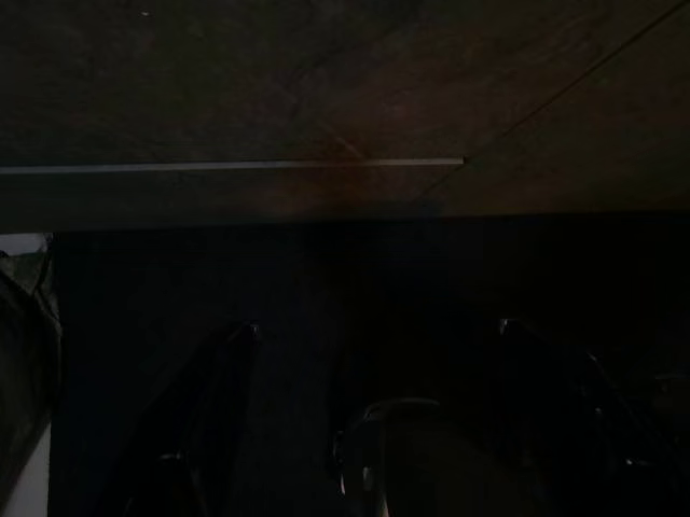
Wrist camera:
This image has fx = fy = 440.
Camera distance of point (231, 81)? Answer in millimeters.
209 millimeters

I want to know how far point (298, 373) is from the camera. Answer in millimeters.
641 millimeters

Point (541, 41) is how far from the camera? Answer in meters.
0.197 meters

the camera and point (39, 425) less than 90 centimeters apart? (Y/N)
Y

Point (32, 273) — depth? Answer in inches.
23.1 inches

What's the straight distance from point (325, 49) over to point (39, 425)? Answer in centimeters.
63.2 centimeters

